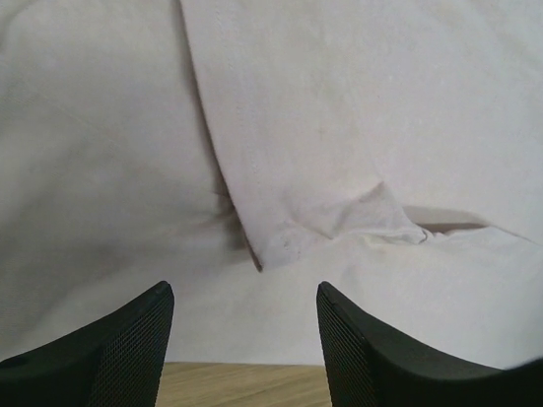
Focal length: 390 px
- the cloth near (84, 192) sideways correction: Left by 6.2 cm.
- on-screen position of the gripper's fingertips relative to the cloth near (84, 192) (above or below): Below.
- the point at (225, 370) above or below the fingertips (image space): Below.
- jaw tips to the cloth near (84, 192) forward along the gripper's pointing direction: 3.0 cm.
